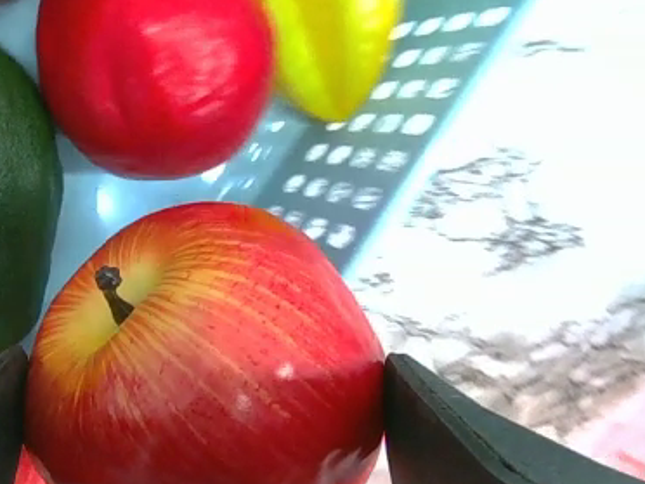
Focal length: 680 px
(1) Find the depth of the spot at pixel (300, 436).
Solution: 0.112 m.
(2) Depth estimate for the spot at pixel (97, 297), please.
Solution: 0.124 m.
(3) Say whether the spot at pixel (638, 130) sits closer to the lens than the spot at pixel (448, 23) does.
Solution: No.
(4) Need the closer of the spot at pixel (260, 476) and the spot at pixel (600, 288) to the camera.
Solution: The spot at pixel (260, 476).
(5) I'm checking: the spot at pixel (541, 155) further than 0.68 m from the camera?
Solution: No.
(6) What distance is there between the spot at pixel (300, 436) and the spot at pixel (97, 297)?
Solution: 0.046 m.
